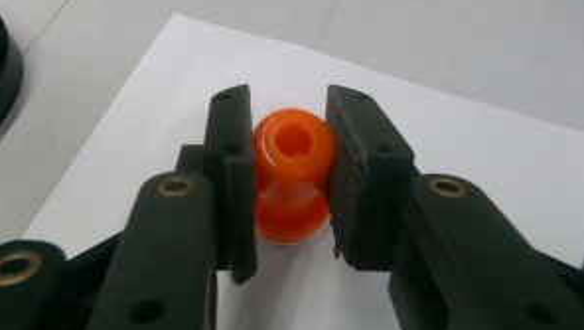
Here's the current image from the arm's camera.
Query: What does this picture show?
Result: A dark gripper has its two jaws around a shiny orange object with a narrow middle, above a sheet of white paper.
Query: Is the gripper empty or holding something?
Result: Holding something
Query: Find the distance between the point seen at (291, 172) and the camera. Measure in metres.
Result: 0.097
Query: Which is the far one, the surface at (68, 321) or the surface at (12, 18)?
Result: surface at (12, 18)
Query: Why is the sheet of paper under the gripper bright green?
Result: It isn't green; it's white.
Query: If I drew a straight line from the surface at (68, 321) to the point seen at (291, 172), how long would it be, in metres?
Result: 0.054
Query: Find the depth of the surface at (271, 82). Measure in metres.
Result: 0.137
